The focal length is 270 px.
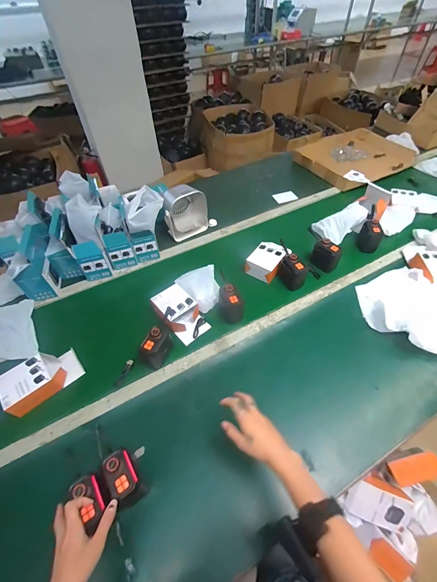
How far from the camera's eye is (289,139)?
2435mm

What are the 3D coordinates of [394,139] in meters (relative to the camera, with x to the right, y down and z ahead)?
(1.064, -0.914, 1.617)

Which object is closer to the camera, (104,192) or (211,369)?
(211,369)

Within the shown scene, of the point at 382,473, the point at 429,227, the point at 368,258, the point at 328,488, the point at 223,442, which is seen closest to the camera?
the point at 328,488

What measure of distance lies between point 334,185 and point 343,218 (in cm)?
42.1

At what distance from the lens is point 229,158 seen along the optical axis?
2183 millimetres

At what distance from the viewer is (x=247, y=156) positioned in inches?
87.62

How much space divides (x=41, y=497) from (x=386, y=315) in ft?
3.241

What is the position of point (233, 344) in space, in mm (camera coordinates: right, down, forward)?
(43, 153, 768)

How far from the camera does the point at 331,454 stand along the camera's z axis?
59.3 centimetres

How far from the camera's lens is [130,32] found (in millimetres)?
1954

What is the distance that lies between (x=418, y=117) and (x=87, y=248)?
192.6 centimetres

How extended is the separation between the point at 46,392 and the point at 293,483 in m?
0.645

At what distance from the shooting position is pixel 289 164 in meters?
1.490

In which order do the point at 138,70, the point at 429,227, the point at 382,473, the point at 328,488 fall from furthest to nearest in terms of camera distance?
1. the point at 138,70
2. the point at 429,227
3. the point at 382,473
4. the point at 328,488

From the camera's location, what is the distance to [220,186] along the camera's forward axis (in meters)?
1.320

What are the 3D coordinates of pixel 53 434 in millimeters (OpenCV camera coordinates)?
(-402, 350, 651)

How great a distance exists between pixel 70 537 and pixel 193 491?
0.244 m

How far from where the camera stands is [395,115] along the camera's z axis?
5.557 feet

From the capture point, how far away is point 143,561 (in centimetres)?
50.2

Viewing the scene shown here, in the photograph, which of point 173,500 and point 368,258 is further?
point 368,258

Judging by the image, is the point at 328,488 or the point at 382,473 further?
the point at 382,473

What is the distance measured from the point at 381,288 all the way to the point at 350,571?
774mm
